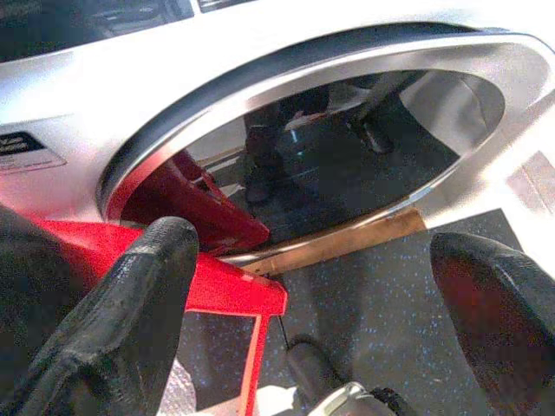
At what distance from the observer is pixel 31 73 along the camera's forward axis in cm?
16.9

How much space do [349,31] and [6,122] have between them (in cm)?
20.0

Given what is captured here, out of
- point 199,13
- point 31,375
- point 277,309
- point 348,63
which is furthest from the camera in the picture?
point 277,309

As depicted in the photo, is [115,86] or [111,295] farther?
[115,86]

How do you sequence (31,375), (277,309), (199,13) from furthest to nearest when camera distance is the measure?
(277,309) > (199,13) > (31,375)

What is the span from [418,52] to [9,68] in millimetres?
219

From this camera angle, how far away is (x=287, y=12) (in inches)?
6.99

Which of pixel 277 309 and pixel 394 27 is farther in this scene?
pixel 277 309

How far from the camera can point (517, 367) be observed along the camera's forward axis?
0.219 feet

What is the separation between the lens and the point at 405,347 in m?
0.615

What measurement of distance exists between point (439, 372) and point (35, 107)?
26.41 inches

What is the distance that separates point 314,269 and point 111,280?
0.624 metres

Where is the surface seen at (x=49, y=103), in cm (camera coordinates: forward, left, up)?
(18.6, 12.3, 5.4)

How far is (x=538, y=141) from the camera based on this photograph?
525 mm

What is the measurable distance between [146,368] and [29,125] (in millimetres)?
189

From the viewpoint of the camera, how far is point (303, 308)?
650mm

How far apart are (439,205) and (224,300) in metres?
0.605

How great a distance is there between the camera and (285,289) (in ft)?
2.172

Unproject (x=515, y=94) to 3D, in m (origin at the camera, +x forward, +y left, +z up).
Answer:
(0.299, -0.203, 0.095)

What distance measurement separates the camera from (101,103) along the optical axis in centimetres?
19.6

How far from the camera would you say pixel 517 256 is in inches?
2.91

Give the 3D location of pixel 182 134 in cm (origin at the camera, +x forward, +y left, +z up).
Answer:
(21.9, 6.1, 4.4)

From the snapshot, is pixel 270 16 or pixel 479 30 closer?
pixel 270 16
